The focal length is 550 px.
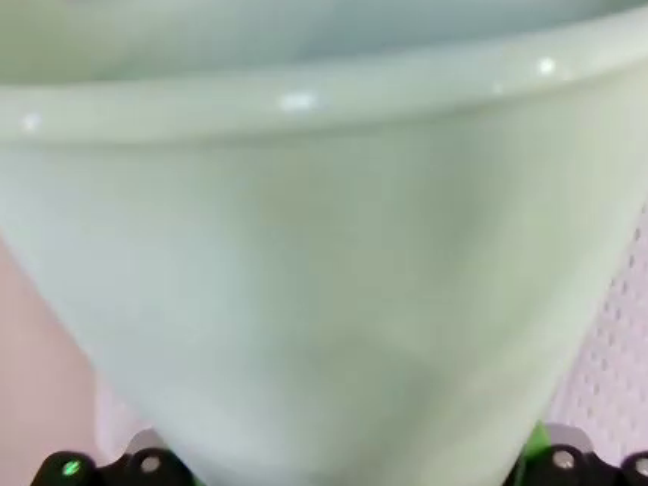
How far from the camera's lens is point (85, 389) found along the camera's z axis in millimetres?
272

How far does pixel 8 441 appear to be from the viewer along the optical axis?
0.28 metres

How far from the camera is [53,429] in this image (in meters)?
0.28

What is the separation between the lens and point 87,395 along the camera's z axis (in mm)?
272

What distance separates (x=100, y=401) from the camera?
272 millimetres

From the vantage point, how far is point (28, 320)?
270mm

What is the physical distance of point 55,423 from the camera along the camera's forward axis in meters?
0.28

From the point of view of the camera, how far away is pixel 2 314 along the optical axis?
0.892ft

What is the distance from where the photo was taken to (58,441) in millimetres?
279

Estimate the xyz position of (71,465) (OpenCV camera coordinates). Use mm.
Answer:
(-50, 44, 94)

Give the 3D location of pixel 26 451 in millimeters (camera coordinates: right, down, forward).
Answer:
(-182, 127, 284)
